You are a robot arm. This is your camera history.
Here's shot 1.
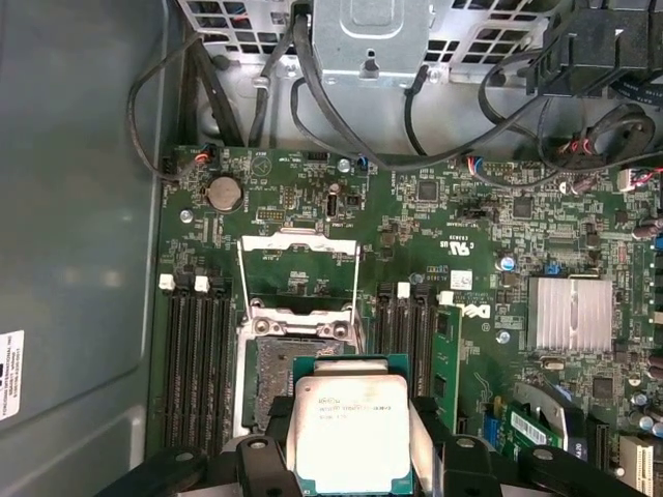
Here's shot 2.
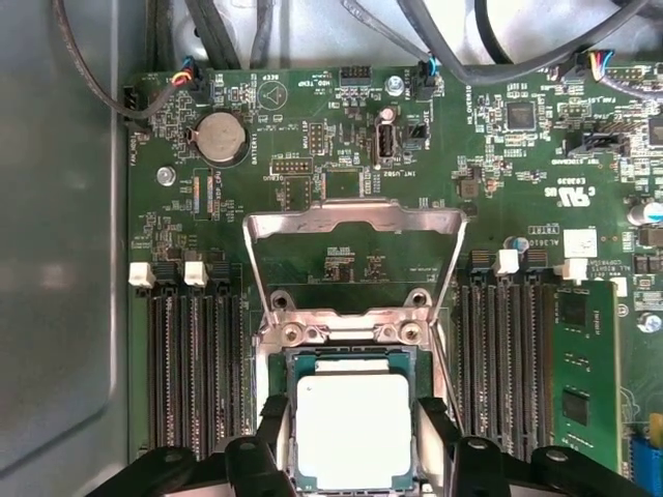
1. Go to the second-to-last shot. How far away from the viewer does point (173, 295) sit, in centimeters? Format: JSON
{"value_cm": 24.3}
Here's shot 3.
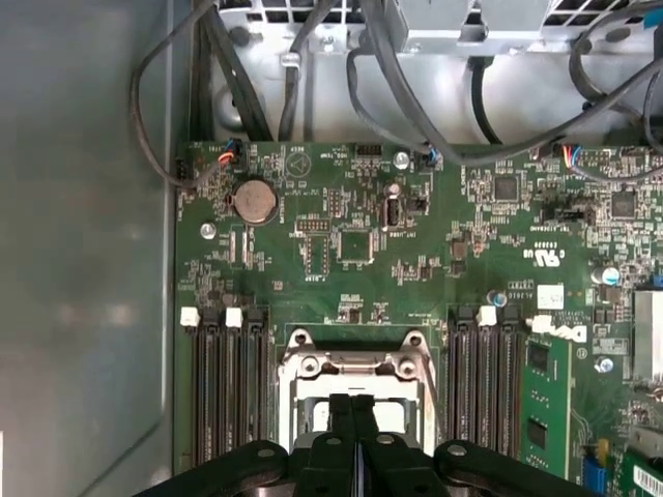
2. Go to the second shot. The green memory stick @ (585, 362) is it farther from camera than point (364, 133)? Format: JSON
{"value": false}
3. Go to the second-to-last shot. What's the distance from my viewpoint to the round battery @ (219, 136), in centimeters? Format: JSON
{"value_cm": 16.3}
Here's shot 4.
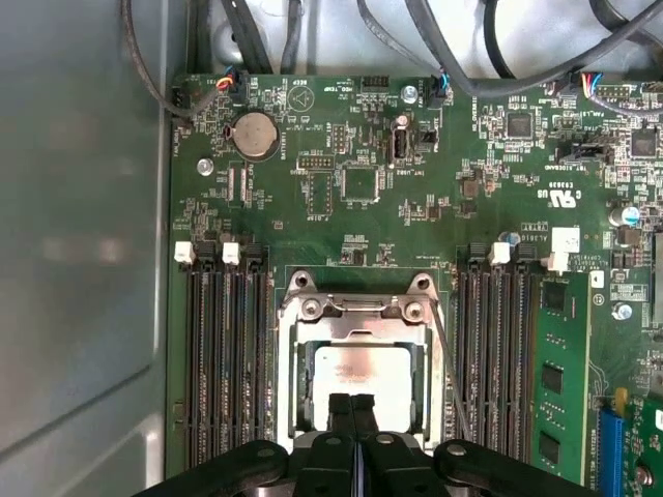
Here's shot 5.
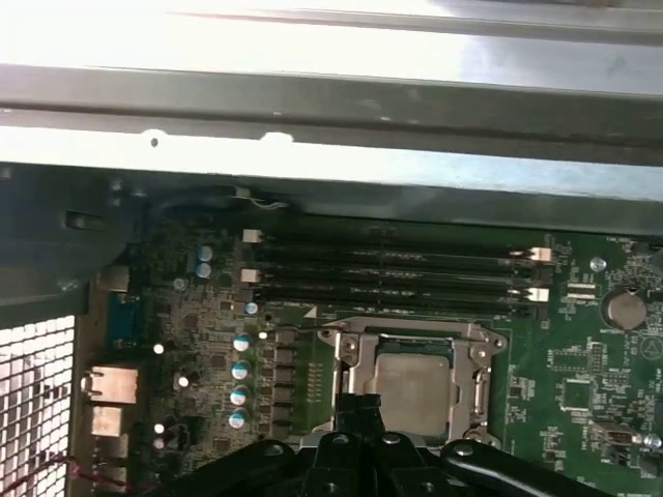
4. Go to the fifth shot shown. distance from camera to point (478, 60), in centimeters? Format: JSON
{"value_cm": 24.7}
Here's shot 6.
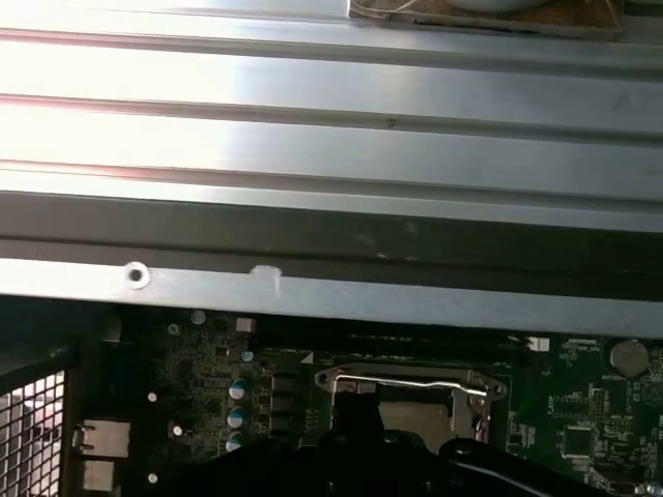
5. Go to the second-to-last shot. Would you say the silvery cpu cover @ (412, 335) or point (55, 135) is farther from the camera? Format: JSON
{"value": "silvery cpu cover @ (412, 335)"}
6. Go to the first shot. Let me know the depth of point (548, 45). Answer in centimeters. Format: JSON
{"value_cm": 19.2}
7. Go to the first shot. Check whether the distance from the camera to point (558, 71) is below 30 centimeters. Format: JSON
{"value": true}
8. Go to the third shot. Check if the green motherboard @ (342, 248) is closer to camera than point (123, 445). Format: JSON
{"value": false}
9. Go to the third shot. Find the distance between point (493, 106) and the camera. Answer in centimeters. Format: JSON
{"value_cm": 21.4}
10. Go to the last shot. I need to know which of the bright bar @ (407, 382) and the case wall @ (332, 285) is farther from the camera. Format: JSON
{"value": "bright bar"}
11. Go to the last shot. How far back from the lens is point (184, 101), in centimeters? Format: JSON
{"value_cm": 24.5}
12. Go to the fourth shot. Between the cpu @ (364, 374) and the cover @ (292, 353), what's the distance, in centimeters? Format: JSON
{"value_cm": 3.4}
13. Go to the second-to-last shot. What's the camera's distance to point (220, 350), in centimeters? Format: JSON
{"value_cm": 22.5}
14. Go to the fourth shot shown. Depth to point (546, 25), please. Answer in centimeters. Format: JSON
{"value_cm": 20.4}
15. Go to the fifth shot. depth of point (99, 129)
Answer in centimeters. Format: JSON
{"value_cm": 7.6}
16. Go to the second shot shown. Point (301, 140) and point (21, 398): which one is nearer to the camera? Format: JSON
{"value": "point (21, 398)"}
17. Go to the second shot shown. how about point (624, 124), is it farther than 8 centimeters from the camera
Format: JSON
{"value": true}
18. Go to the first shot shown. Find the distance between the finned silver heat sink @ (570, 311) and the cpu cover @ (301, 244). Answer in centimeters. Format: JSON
{"value_cm": 16.0}
